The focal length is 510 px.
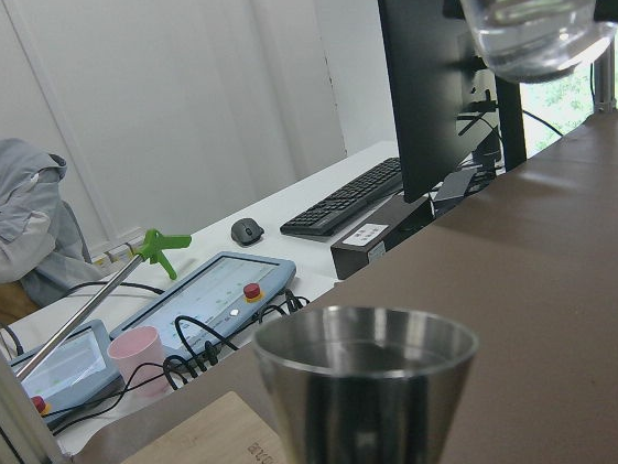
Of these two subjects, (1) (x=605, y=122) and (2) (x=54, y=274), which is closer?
(1) (x=605, y=122)

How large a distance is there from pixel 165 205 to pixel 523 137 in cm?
198.2

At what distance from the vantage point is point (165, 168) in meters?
2.539

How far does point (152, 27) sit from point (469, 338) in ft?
8.440

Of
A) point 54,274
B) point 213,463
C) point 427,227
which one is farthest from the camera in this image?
point 54,274

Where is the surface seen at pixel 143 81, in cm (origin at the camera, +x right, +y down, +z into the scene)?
(-76.8, -70.2, 239.5)

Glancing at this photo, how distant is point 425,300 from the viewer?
2.063 feet

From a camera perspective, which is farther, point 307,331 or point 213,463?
point 213,463

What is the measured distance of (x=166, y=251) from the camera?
49.19 inches

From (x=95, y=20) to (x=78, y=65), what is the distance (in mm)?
208

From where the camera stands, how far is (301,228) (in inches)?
44.33

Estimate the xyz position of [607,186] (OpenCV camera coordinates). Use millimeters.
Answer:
(458, -69, 782)

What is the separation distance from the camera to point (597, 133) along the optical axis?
3.248 feet

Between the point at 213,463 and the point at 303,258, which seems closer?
the point at 213,463

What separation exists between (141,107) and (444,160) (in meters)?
1.889

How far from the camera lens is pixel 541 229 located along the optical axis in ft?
2.343

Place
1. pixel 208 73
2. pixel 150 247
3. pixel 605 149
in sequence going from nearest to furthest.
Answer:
1. pixel 605 149
2. pixel 150 247
3. pixel 208 73

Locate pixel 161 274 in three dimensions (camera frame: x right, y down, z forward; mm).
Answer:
(-322, 94, 1121)

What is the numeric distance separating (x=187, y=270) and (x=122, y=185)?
1.482m

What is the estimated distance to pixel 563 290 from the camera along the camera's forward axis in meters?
0.581

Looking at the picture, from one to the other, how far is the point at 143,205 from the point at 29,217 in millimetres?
1391

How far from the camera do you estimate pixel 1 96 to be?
207.5cm

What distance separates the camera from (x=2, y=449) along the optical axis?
1.498ft
